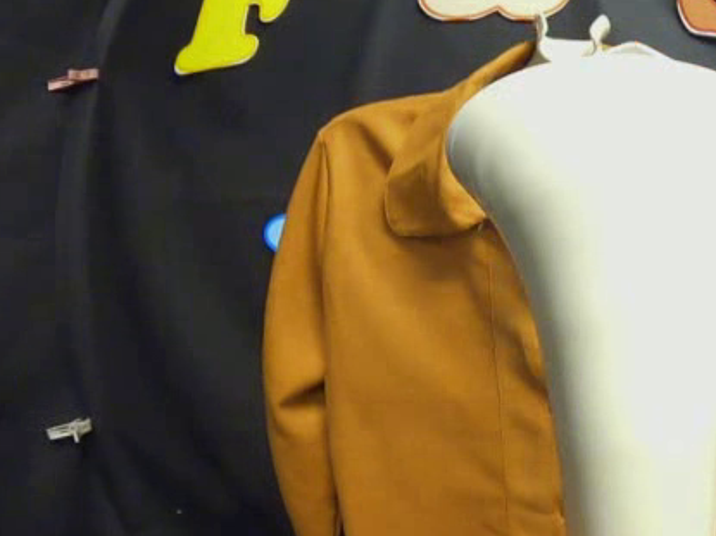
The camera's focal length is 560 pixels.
Is the spot at pixel (x=459, y=411) less than 20 centimeters away from where the picture was taken?
Answer: Nope.
From the camera's point of view, how much farther is the spot at pixel (x=251, y=285) than the spot at pixel (x=421, y=114)? A rough figure will do. Use a full sentence.
Answer: Taking the spot at pixel (x=421, y=114) as the reference, the spot at pixel (x=251, y=285) is farther away by 46 centimeters.
Is the spot at pixel (x=439, y=442) in excess of 20 centimeters from the lens?
Answer: Yep.
distance camera the spot at pixel (x=356, y=436)
A rough figure will do. Use a full sentence.
Answer: In camera coordinates, the spot at pixel (x=356, y=436) has a depth of 42 centimeters.
What's the depth to the spot at pixel (x=307, y=526)? A rough figure will do. Use a full sentence.
Answer: The range from the camera to the spot at pixel (x=307, y=526) is 45 centimeters.
how far between the spot at pixel (x=356, y=436) and the spot at pixel (x=421, y=114)
A rough figure will do. Use a full sentence.
Answer: The 3D distance between the spot at pixel (x=356, y=436) and the spot at pixel (x=421, y=114) comes to 28 centimeters.
Estimate how far the spot at pixel (x=252, y=447) lies from the spot at pixel (x=459, y=411) in the physical scene. A rough figure will do. Use a full sentence.
Answer: Taking depth into account, the spot at pixel (x=459, y=411) and the spot at pixel (x=252, y=447) are 60 centimeters apart.
how far away is the spot at pixel (x=252, y=447) from the camera in this shot
A rough figure will do. Use a full sentence.
Answer: From the viewpoint of this photo, the spot at pixel (x=252, y=447) is 89 centimeters away.
